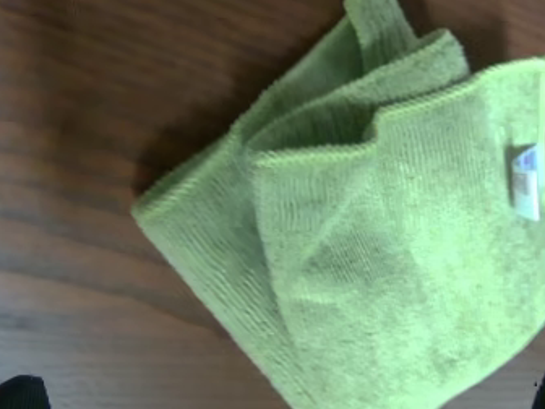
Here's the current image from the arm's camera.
Going straight from the surface at <339, 309> to the small white tag at <524, 180> covers 91 mm.
The depth of the small white tag at <524, 180> exceeds that of the surface at <78, 150> by 27 mm.
The distance from the camera to the surface at <46, 172> is 176 mm.
Along the camera's viewing axis, the surface at <46, 132> is 174 mm out.
The range from the camera to the surface at <260, 284> is 185 mm.
The distance between the lens and the surface at <141, 25> is 181 mm.
The surface at <78, 150> lies at a distance from the surface at <46, 132> of about 11 mm.
